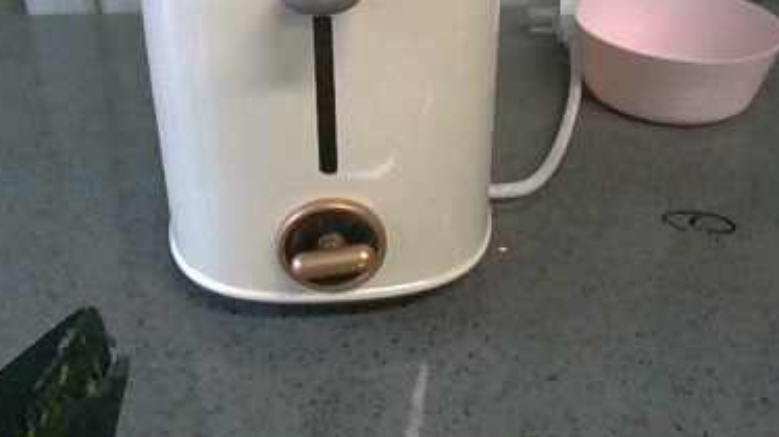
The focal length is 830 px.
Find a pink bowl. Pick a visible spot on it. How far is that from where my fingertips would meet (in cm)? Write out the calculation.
Where the fingertips would meet: at (441, 318), depth: about 10.2 cm
Pink bowl: at (648, 59), depth: about 43.5 cm
Forward = object depth - fingertip depth = 43.5 - 10.2 = 33.3 cm
Right of the fingertips: about 13.8 cm
Down from the fingertips: about -6.5 cm
Straight-line distance = sqrt(forward^2 + right^2 + down^2) = sqrt(33.3^2 + 13.8^2 + (-6.5)^2) = 36.6 cm
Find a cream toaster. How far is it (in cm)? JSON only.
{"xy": [319, 1], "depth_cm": 22.9}
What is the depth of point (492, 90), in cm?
29.7
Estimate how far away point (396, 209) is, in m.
0.29
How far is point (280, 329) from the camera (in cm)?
32.0
